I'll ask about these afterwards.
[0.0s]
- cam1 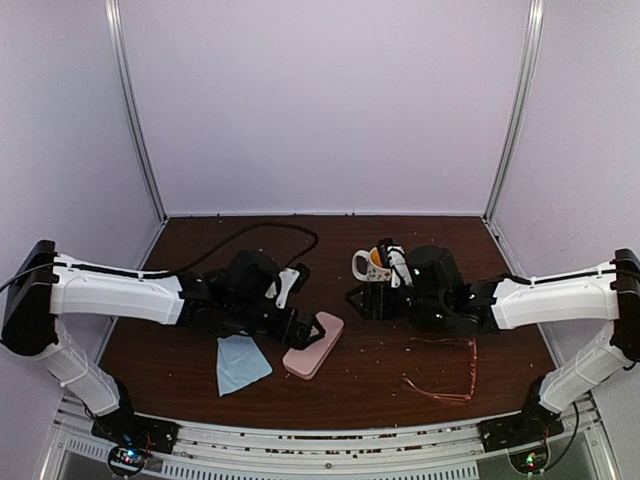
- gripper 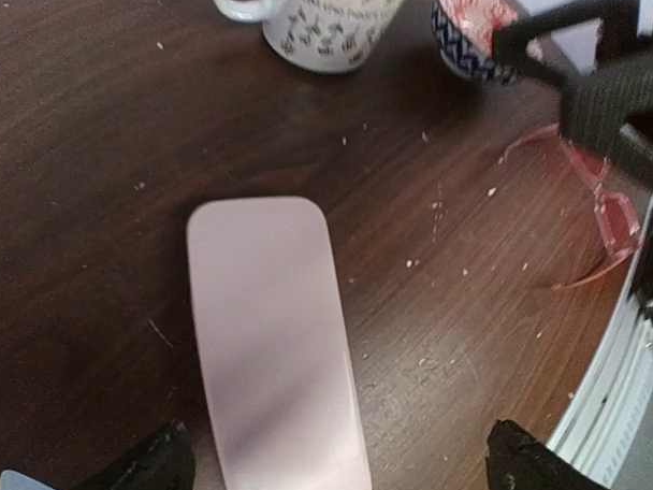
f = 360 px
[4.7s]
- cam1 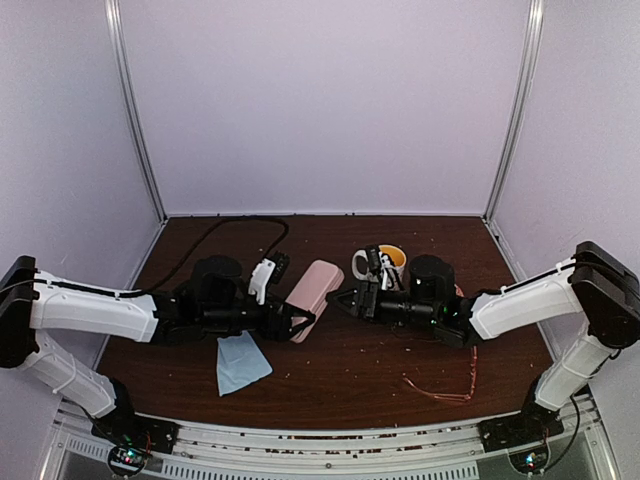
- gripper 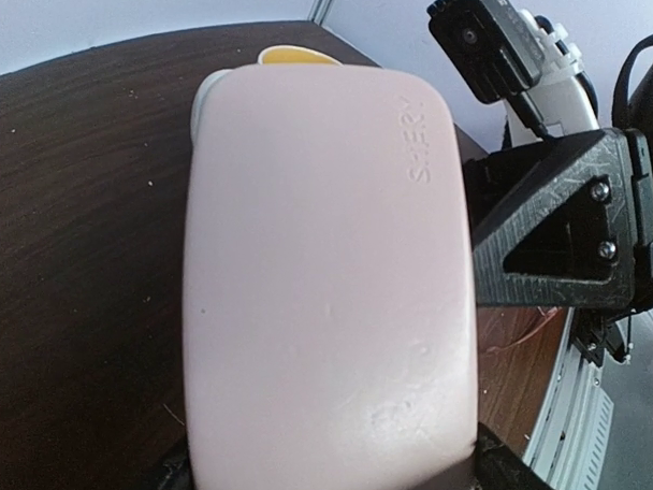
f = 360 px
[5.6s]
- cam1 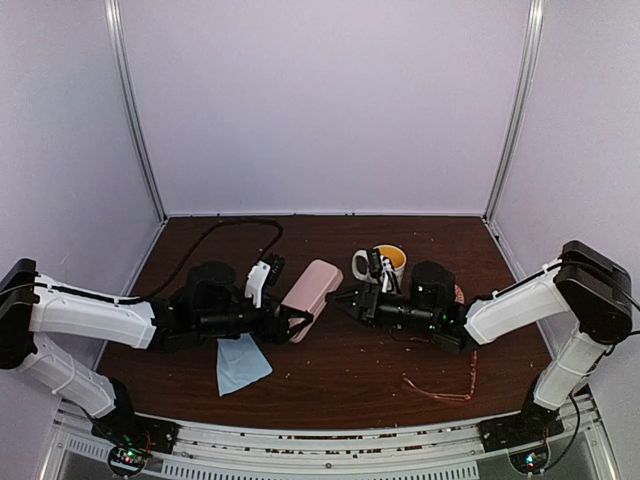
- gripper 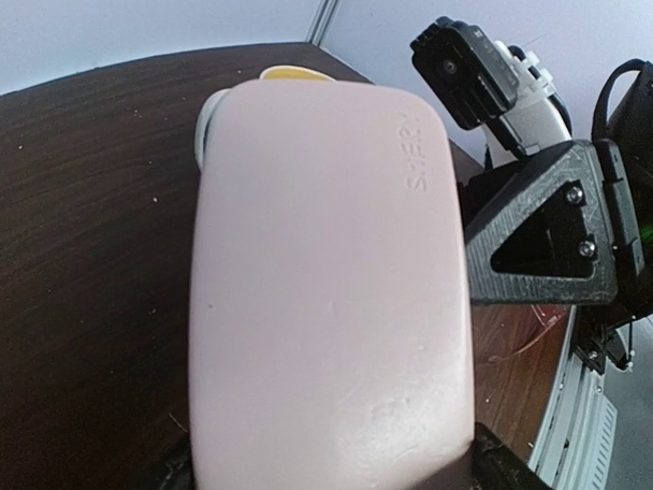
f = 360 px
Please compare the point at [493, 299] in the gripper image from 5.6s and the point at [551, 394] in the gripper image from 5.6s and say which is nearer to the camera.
The point at [493, 299] in the gripper image from 5.6s

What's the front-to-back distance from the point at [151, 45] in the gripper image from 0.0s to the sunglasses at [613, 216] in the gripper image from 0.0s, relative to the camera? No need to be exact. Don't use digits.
Seventy-six millimetres

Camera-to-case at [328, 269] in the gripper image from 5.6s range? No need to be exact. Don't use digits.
Seventy-nine millimetres

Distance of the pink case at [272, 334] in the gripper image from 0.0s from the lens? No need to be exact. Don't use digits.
One hundred fifty-six millimetres

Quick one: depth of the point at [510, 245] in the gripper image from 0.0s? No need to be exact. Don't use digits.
Two hundred fifty-three millimetres

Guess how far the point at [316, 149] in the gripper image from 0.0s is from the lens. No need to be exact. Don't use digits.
Two hundred twenty-five millimetres

